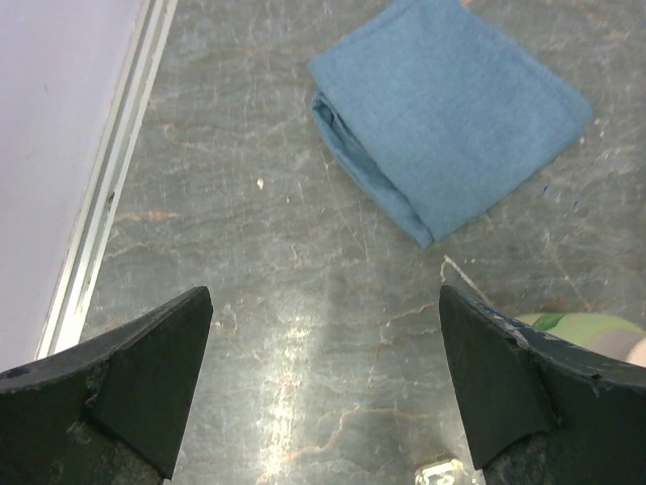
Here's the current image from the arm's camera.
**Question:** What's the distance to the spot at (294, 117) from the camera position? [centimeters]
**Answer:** about 42.4 cm

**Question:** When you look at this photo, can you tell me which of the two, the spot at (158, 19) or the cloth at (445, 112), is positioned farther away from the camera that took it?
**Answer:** the spot at (158, 19)

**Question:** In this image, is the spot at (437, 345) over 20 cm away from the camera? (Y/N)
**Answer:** Y

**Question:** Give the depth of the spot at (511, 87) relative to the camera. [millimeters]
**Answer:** about 382 mm

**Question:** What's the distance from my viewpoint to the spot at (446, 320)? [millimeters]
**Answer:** about 140 mm

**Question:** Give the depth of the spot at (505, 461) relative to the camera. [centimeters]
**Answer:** about 9.4 cm

